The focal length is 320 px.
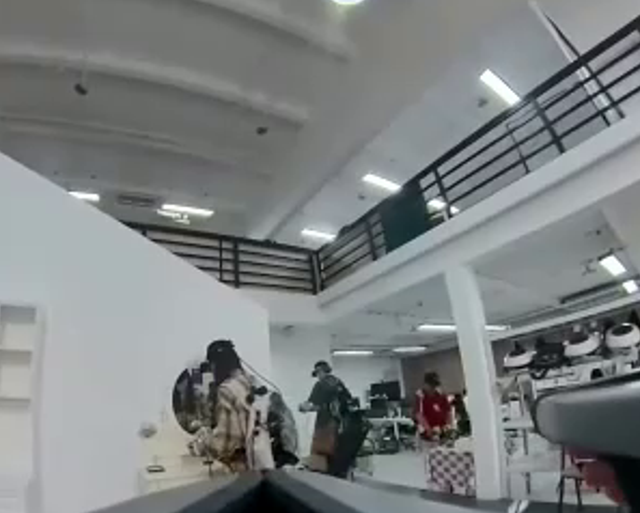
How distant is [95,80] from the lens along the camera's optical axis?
14.041ft

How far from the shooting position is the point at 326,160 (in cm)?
562.1

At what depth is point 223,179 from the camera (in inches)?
277.60

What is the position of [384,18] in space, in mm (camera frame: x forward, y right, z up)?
(4592, 1095, 3652)

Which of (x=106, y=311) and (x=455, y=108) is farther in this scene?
(x=455, y=108)

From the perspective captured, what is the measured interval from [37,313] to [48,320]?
0.162 m

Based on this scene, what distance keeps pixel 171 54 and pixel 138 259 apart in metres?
3.927

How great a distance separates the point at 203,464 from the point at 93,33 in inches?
227.08

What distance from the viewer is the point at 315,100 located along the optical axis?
5864 millimetres

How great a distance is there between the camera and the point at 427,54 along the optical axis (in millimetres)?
4179

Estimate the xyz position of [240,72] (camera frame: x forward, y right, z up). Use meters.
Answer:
(5.058, -1.222, 3.120)

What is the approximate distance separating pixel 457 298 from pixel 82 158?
6.988 m

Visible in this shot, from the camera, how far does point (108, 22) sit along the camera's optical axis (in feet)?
12.025

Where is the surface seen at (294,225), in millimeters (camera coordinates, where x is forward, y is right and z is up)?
(8057, -624, 777)

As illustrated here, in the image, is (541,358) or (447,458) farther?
(447,458)

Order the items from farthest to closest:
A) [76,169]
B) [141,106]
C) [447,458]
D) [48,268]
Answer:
[76,169] > [141,106] > [447,458] > [48,268]

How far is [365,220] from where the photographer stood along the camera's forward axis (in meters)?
4.777

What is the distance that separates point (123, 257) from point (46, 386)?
1.173 meters

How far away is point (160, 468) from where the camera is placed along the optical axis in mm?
1673

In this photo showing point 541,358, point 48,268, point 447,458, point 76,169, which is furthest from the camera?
point 76,169

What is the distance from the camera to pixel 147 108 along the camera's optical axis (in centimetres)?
505.4

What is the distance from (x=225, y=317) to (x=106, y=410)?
4.032ft

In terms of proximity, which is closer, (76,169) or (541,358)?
(541,358)
